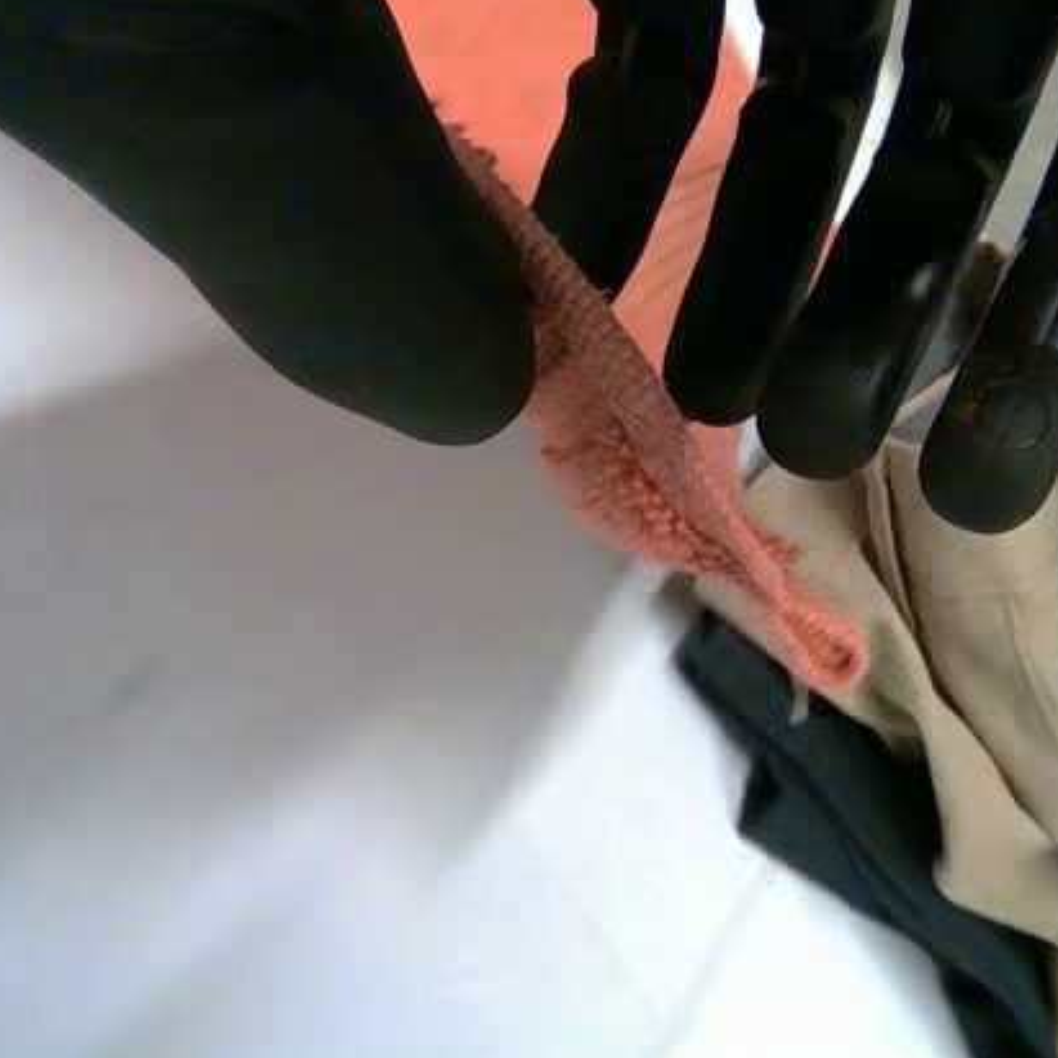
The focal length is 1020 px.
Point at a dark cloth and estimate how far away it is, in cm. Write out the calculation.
Pixel: (835, 807)
Edge pixels: (684, 645), (1054, 1032)
Apparent size = √((1054 - 684)² + (1032 - 645)²) = 535 px
True size ≈ 14.2 cm
Depth = focal length · true size / apparent size = 1020 · 14.2 / 535 = 27.1 cm
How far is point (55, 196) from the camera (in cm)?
20.1
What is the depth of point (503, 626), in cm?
24.3
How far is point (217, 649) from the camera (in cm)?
19.2
